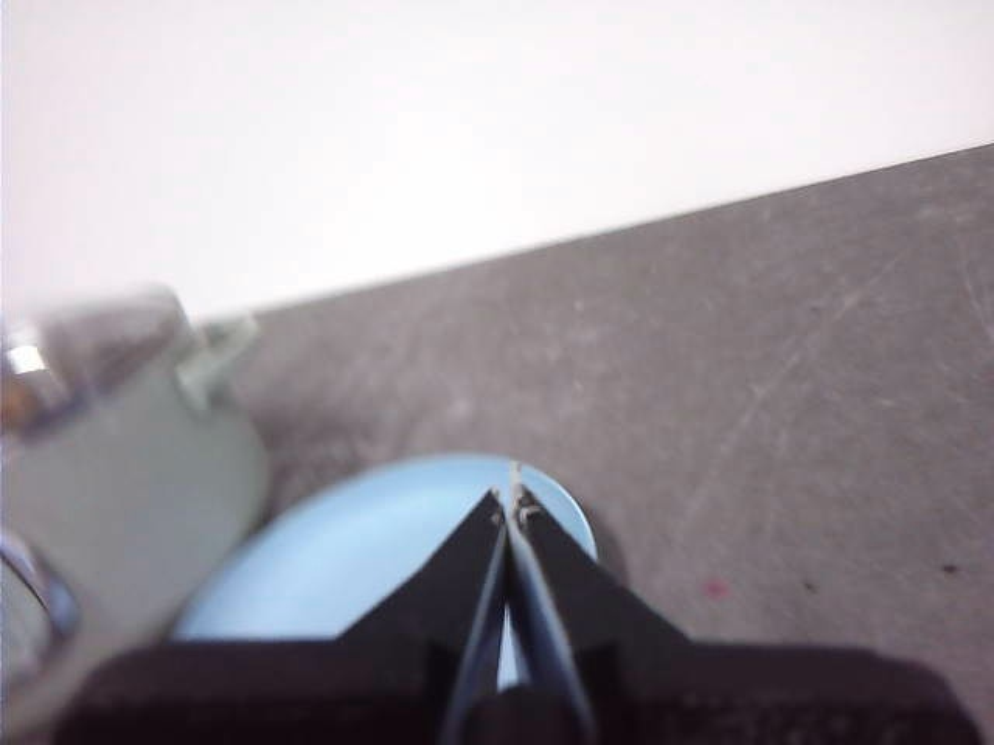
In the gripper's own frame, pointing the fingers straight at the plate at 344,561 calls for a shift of 9 cm to the left and 16 cm down.
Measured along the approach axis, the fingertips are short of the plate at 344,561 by 20 cm.
